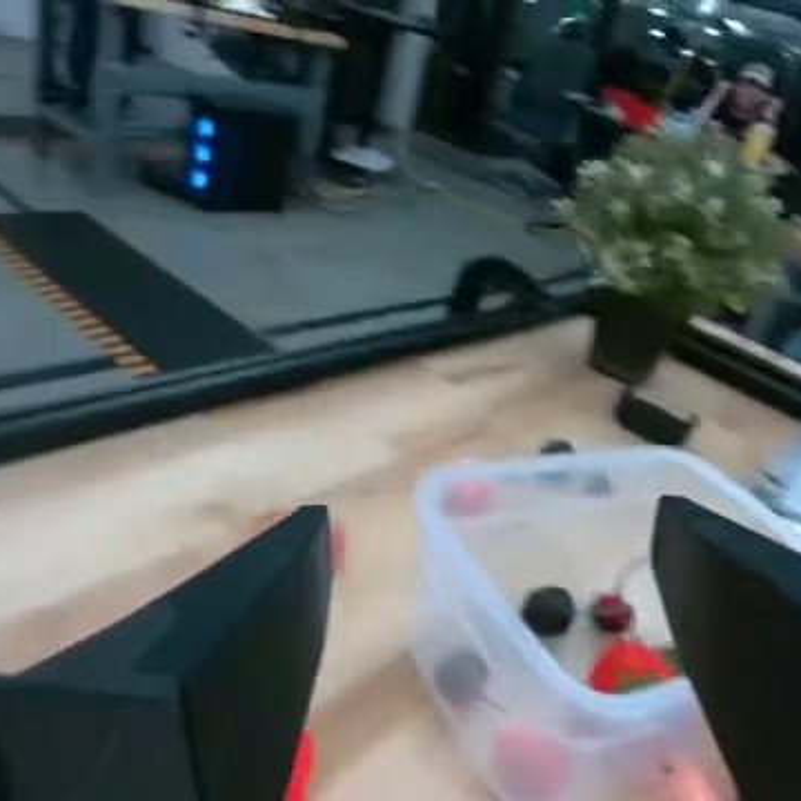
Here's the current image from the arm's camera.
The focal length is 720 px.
Sharing only one half of the picture, left or right, which half would mostly leave out the red apple-shaped toy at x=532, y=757?
=> left
Scanning the gripper left-to-right across the camera view, does it line up with the dark berry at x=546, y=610 before or after crossing where it is now?
=> after
Suppose the image is cut down the middle and the two halves trade places. Would the dark berry then sit in the left-hand half?
=> yes
A hand reaching in from which edge of the photo is more likely to knock the red apple-shaped toy, right or left?
=> right
